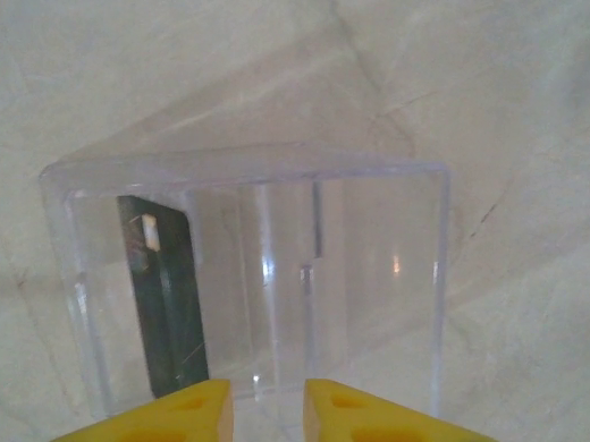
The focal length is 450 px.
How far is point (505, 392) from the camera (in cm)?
22.4
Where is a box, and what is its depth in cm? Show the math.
Location: (264, 266)
Opposite edges: (76, 337), (442, 308)
Apparent size = sqrt((442 - 76)**2 + (337 - 308)**2) = 367 px
Real size ~ 15.8 cm
Depth = focal length * real size / apparent size = 450 * 15.8 / 367 = 19.4 cm
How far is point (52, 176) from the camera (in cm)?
15.7
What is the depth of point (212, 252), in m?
0.173
